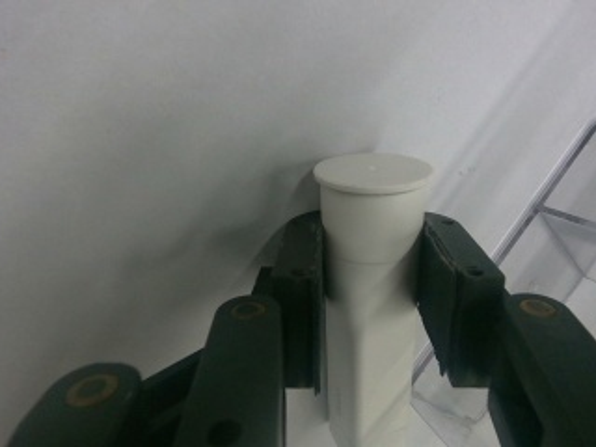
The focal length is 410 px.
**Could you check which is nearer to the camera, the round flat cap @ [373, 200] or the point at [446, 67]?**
round flat cap @ [373, 200]

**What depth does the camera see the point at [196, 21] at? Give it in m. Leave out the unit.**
0.085

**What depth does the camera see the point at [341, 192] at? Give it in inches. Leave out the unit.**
3.0

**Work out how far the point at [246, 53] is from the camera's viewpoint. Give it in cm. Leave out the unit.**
9.1

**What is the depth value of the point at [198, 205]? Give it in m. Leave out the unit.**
0.097

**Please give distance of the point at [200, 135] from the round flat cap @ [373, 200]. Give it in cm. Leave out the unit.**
4.3

